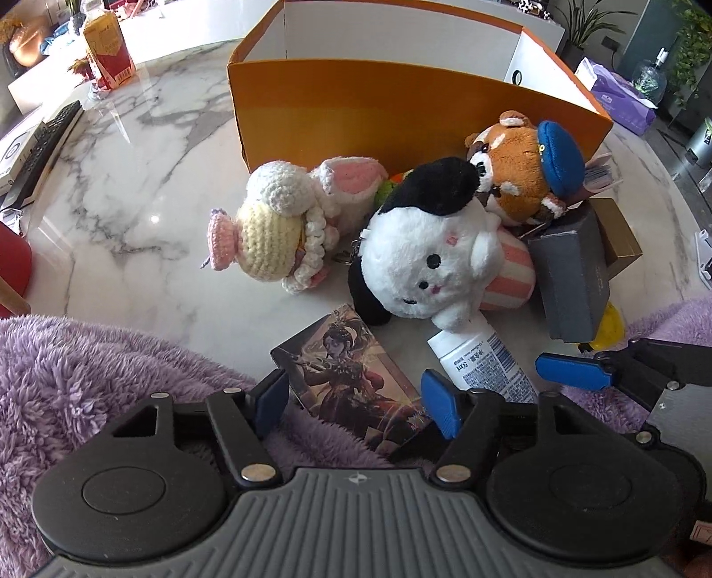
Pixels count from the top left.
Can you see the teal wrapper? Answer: No.
Compare the depth of the spot at [196, 512] and the spot at [413, 242]. Which is farther? Answer: spot at [413, 242]
Check whether the camera can see a dark illustrated card box. Answer: Yes.
Could you estimate how far the spot at [482, 327] is from the camera? (in mm) Leave out the unit. Answer: 187
